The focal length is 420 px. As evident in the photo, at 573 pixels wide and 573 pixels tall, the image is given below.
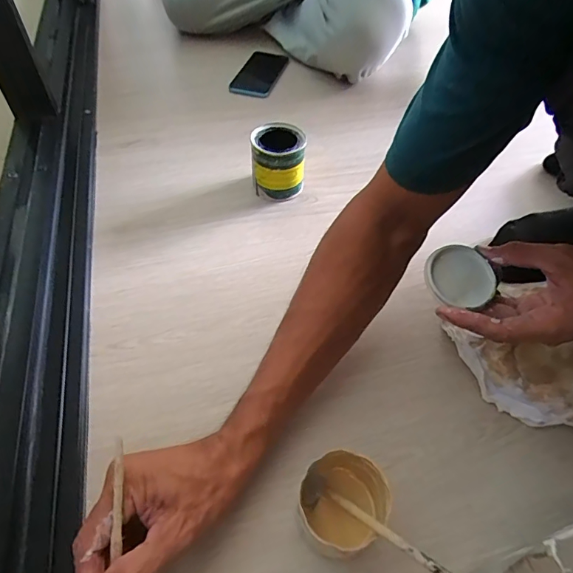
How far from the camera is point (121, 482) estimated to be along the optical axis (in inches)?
10.87

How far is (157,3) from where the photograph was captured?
0.876m

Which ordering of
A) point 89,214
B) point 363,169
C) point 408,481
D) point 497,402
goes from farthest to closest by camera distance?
point 363,169 > point 89,214 > point 497,402 > point 408,481

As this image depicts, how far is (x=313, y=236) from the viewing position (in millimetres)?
538

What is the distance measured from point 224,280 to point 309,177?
0.718 feet

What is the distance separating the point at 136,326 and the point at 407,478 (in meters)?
0.306

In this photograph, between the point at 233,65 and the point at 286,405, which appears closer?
the point at 286,405

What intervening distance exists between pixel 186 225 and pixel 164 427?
0.866ft

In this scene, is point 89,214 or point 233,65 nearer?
point 89,214

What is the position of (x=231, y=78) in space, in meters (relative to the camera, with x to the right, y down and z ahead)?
(-0.101, -0.380, 0.767)

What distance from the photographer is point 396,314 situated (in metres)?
0.480

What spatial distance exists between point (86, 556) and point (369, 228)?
1.016 feet

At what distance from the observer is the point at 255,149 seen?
0.528 meters

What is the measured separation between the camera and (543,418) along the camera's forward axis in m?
0.389

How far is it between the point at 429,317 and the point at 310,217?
0.662 ft

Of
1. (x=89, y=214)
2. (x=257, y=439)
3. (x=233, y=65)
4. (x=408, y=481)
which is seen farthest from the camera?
(x=233, y=65)

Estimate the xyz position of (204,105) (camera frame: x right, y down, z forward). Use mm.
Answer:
(-142, -312, 724)

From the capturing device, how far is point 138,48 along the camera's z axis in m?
0.813

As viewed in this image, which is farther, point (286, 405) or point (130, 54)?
point (130, 54)

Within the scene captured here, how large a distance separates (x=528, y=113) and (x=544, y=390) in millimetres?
259

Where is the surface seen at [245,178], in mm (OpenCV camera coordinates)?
(-59, -155, 603)

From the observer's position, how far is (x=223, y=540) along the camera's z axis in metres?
0.332

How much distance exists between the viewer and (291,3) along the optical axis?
81.6cm
